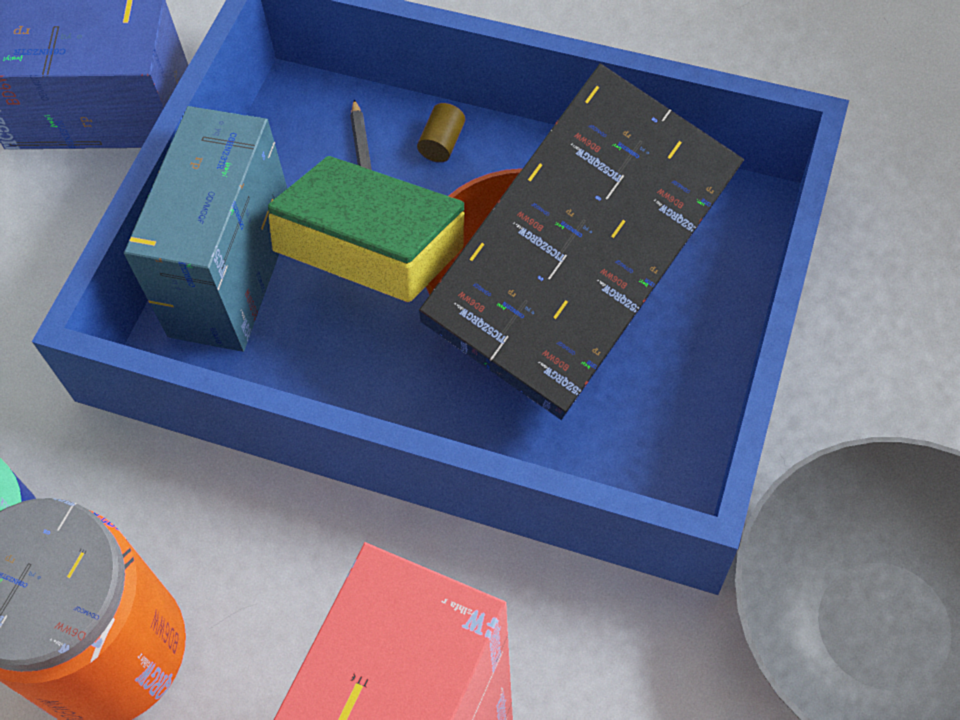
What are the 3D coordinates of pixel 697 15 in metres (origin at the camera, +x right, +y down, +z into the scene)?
(0.155, -0.246, 0.896)

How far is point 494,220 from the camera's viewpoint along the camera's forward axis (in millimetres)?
699

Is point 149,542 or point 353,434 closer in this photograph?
point 353,434

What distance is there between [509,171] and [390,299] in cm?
10.9

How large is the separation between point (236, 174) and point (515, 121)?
218 millimetres

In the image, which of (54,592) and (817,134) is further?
(817,134)

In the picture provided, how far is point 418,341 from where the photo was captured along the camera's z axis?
0.774 meters

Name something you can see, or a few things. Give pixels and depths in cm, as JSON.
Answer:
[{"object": "cylinder", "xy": [441, 132], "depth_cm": 82.2}]

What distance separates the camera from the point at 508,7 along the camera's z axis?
0.907 metres

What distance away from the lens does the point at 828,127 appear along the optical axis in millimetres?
751

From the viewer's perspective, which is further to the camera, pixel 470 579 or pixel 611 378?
pixel 611 378

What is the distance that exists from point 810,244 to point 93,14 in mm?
478

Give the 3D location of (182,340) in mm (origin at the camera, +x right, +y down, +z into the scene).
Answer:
(-185, -12, 781)

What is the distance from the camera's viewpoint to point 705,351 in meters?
0.763

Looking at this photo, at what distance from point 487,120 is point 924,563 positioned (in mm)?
399

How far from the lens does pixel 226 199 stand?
0.711 m

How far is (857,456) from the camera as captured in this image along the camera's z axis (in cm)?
67.9

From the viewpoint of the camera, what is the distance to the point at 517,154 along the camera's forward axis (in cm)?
84.0
